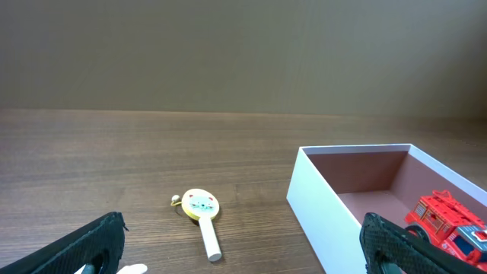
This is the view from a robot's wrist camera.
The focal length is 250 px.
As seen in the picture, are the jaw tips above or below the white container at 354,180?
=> In the picture, the jaw tips are below the white container at 354,180.
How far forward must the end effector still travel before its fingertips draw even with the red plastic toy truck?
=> The red plastic toy truck: 5.3 inches.
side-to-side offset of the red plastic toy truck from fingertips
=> 8.7 inches to the right, more or less.
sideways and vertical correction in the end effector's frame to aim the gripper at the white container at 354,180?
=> Move 6.6 inches to the right and 6.1 inches down.
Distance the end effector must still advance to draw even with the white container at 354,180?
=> Roughly 9.5 inches.
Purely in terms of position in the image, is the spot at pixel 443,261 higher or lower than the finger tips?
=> The spot at pixel 443,261 is lower in the image.
